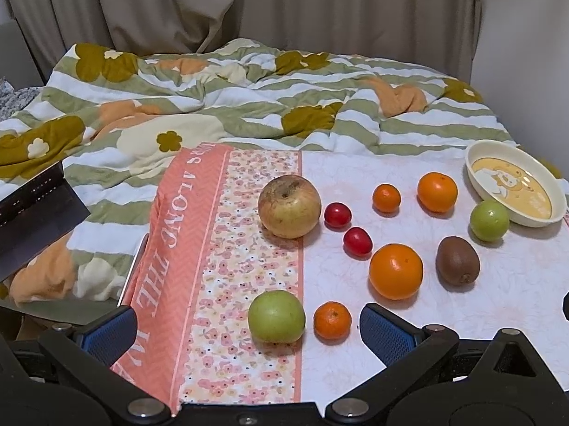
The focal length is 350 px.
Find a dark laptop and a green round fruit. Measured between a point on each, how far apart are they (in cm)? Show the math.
Dark laptop: pixel (43, 210), depth ≈ 76.2 cm
Green round fruit: pixel (275, 313), depth ≈ 28.8 cm
Offset across the image ≈ 54.9 cm
Depth offset = 76.2 - 28.8 = 47.4 cm
Straight-line distance = sqrt(offset across the image^2 + depth offset^2) = sqrt(54.9^2 + 47.4^2) = 72.5 cm
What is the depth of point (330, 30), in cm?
134.9
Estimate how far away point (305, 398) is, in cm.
27.4
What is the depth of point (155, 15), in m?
1.219
